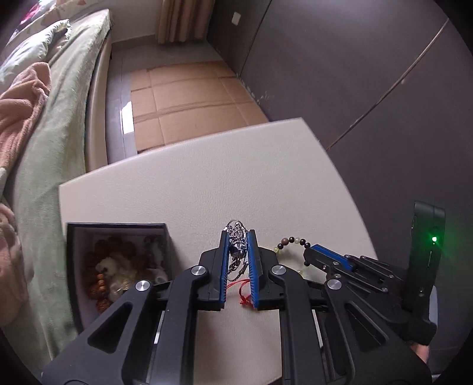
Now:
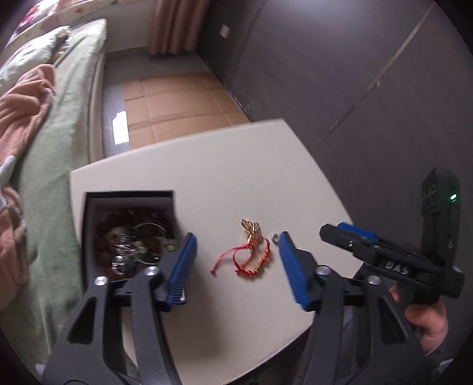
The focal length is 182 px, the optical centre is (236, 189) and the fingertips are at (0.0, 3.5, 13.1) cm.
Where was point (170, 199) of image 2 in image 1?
[162, 230]
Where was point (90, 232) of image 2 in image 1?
[77, 263]
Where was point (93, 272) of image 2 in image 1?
[85, 305]
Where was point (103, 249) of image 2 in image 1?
[93, 282]
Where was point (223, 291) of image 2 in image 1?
[225, 325]
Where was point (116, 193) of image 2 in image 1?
[101, 225]
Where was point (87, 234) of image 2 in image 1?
[75, 265]
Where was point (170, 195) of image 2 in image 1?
[161, 227]
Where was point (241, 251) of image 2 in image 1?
[247, 284]
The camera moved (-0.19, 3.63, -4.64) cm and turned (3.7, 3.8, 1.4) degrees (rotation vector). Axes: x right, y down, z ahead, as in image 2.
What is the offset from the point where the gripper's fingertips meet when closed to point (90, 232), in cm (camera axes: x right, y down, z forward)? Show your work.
In image 1: (77, 263)
Lens distortion: too large to triangulate
Estimated depth ≈ 14.2 cm
Right of the camera ≈ -15.6 cm
Down from the camera ≈ 4.5 cm
Offset = (right, down, depth) − fingertips = (-15.6, 4.5, 14.2) − (0.0, 3.5, 13.1) = (-15.6, 1.0, 1.1) cm
If I closed now, would that point be between the fingertips? no
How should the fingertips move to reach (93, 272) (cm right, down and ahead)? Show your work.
In image 1: (85, 305)
Lens distortion: too large to triangulate
Estimated depth ≈ 12.8 cm
Right of the camera ≈ -14.6 cm
Down from the camera ≈ 8.5 cm
Offset = (right, down, depth) − fingertips = (-14.6, 8.5, 12.8) − (0.0, 3.5, 13.1) = (-14.6, 5.0, -0.3) cm
If I closed now, would that point be between the fingertips? no
